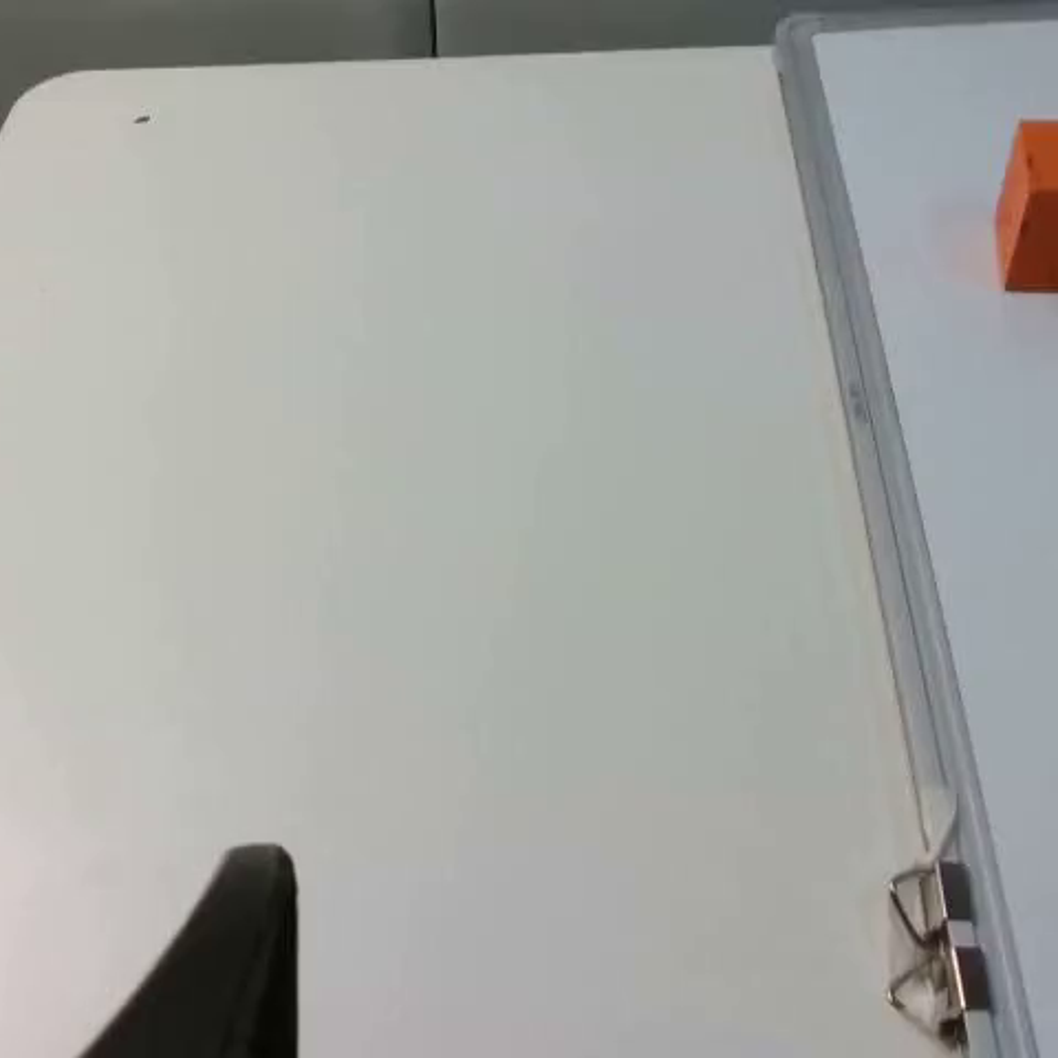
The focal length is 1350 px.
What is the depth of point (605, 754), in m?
0.447
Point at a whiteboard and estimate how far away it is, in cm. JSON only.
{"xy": [929, 100], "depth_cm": 65.9}
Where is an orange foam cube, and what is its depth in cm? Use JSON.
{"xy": [1026, 219], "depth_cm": 54.4}
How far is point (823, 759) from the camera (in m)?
0.438
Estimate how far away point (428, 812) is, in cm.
44.0
